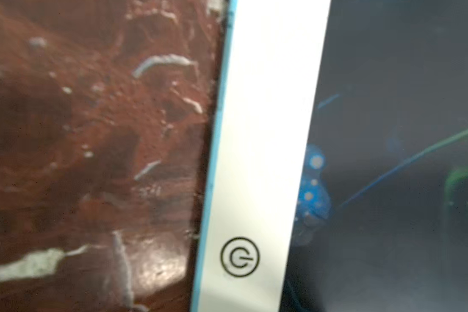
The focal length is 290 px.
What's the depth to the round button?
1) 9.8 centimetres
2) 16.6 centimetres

1) 9.8 centimetres

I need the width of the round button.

1.3 centimetres

